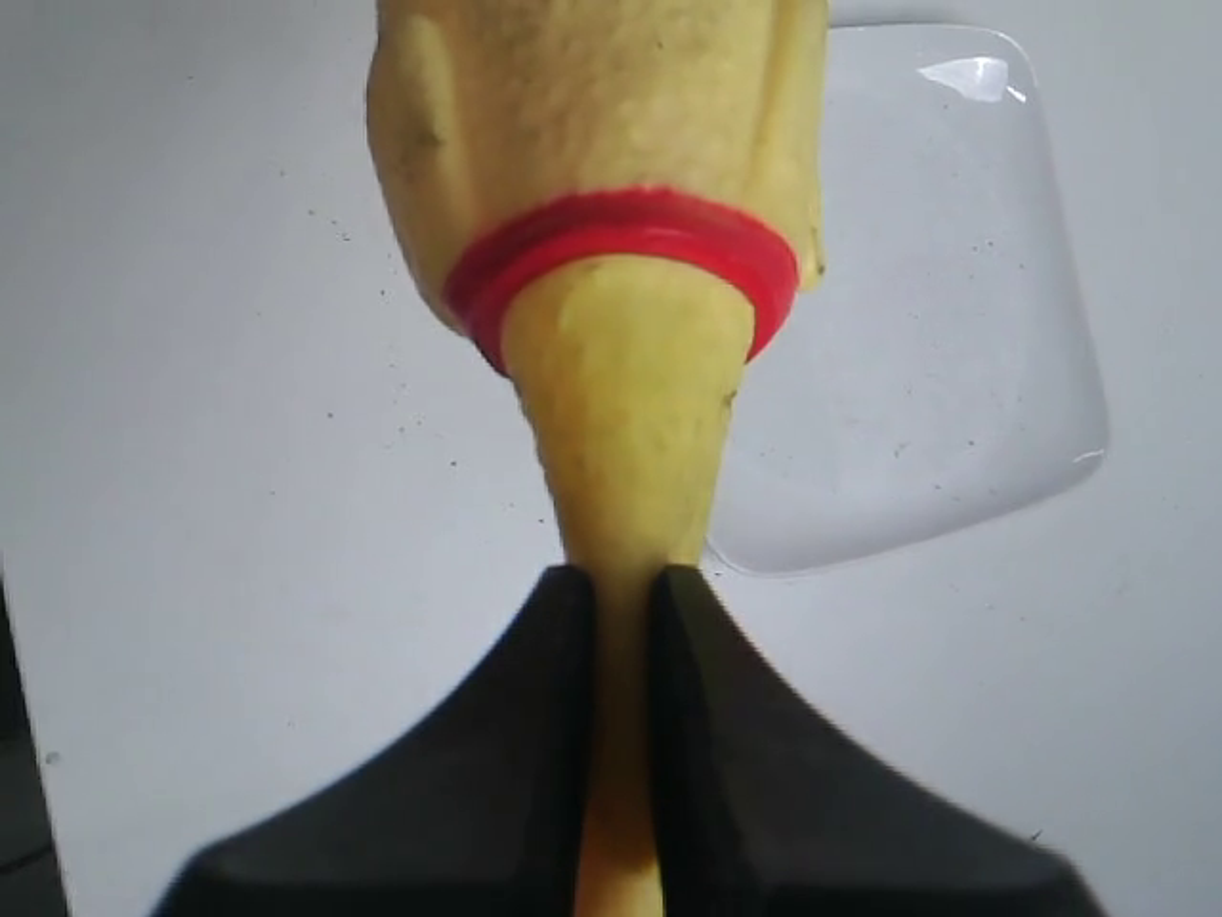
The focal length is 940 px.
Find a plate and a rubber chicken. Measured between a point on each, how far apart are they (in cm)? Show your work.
Plate: pixel (923, 402), depth ~ 45.2 cm
Rubber chicken: pixel (596, 163), depth ~ 12.5 cm
Offset across the image ~ 15.4 cm
Depth offset = 45.2 - 12.5 = 32.7 cm
Straight-line distance = sqrt(offset across the image**2 + depth offset**2) = sqrt(15.4**2 + 32.7**2) = 36.1 cm
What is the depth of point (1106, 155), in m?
0.500
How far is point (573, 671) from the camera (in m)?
0.090
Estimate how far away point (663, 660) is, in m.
0.094
